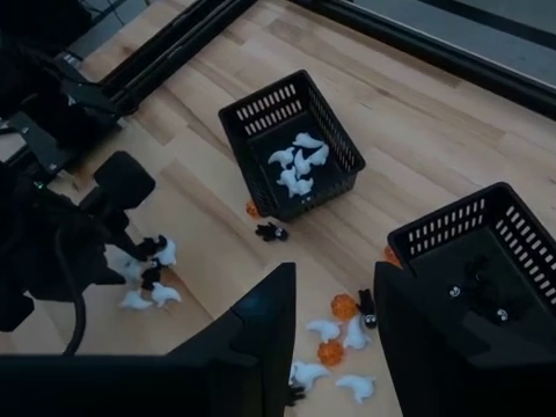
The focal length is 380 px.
tool tip to the small white ghost at (358, 382) along axis: 153 mm
the far-centre basket at (286, 110) relative offset (hand frame): Left 26 mm / up 5 mm / forward 381 mm
lateral and vertical TCP move to the small white ghost at (358, 382): Right 40 mm / down 194 mm
